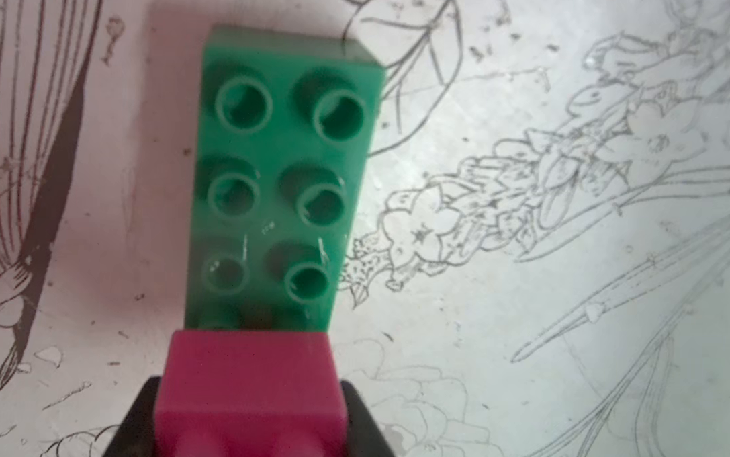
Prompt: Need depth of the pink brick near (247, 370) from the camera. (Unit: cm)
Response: It's 8.4 centimetres away.

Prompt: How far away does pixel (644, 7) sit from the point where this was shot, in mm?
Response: The camera is 102 millimetres from pixel (644, 7).

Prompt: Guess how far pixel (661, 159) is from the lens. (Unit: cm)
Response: The depth is 12.2 centimetres.

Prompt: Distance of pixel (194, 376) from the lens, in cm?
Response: It's roughly 8.0 centimetres from the lens.

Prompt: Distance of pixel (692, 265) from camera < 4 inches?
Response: No

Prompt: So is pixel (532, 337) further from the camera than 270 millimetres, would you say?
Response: No

